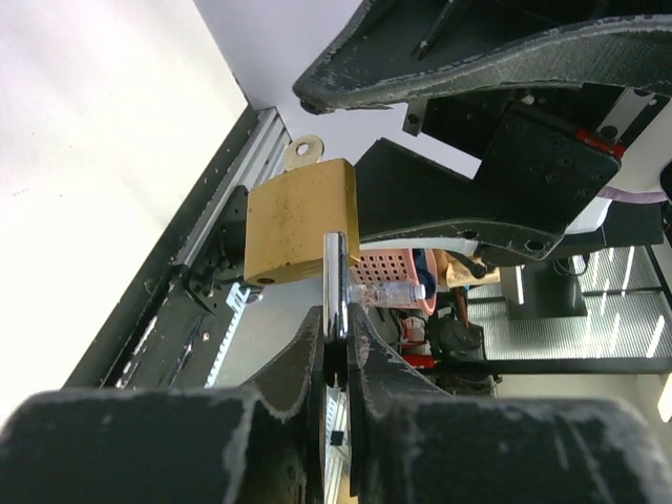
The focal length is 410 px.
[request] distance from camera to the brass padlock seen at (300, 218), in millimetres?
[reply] 146 millimetres.
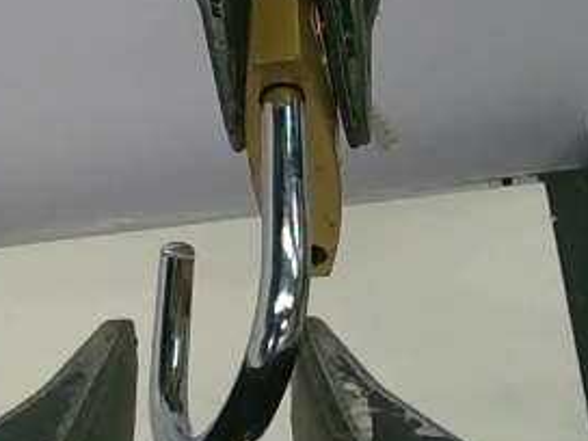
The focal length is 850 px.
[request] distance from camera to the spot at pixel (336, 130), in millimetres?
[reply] 178 millimetres.
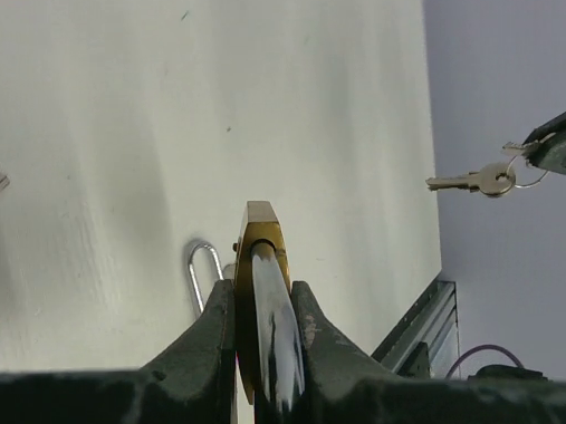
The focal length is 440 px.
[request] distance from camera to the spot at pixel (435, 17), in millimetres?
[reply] 709 millimetres.
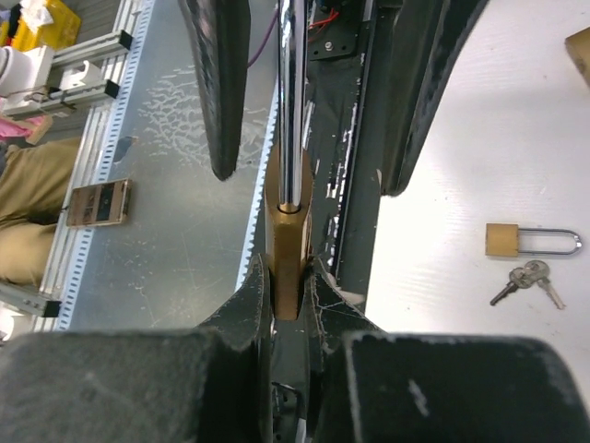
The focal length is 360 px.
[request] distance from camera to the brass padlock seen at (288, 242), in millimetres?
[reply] 109 millimetres.
